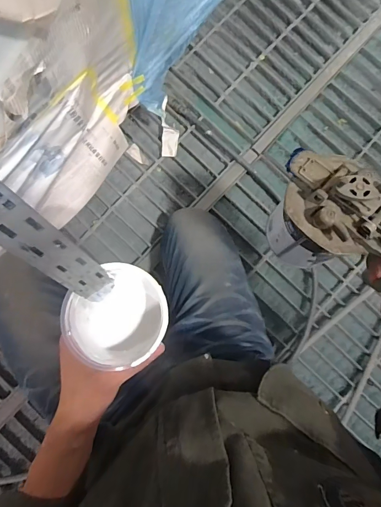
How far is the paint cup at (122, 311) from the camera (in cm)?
31.5
